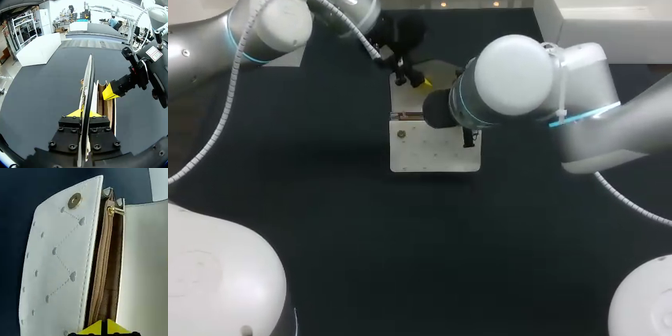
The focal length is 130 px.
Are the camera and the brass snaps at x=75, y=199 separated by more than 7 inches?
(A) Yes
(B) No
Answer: (B) No
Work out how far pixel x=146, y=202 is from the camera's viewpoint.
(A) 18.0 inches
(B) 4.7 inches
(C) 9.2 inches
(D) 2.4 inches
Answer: (A) 18.0 inches
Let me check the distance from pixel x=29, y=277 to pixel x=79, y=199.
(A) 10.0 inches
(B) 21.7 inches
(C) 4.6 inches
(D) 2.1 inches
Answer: (C) 4.6 inches
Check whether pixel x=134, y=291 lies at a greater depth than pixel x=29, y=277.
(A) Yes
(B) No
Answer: (B) No
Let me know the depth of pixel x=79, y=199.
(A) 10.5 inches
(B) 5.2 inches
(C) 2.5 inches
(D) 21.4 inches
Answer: (B) 5.2 inches
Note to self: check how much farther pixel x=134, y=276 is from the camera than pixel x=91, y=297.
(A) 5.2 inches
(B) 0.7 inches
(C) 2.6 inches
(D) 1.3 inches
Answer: (D) 1.3 inches
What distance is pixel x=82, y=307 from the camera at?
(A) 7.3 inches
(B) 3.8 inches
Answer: (B) 3.8 inches
